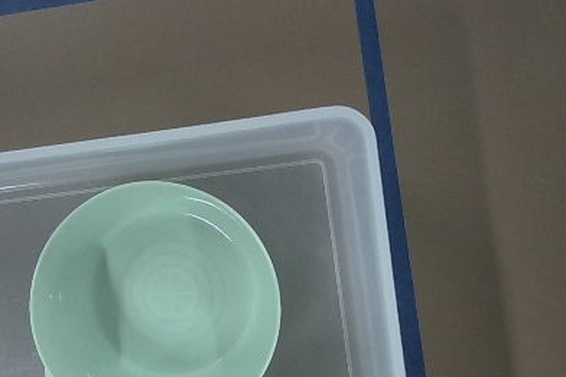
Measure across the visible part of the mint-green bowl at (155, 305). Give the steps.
True span ≈ 12.2 cm
Opposite edges: (29, 308), (280, 308)
Apparent span = 280 - 29 = 251 px
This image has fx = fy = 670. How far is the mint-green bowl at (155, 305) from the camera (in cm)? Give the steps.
Distance from the camera = focal length × true span / apparent span = 670 × 12.2 / 251 = 32.6 cm
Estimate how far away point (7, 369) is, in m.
0.37
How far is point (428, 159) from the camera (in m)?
0.35
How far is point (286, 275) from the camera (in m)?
0.36
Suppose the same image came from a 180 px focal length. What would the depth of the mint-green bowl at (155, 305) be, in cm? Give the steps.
Distance from the camera = focal length × true span / apparent span = 180 × 12.2 / 251 = 8.7 cm
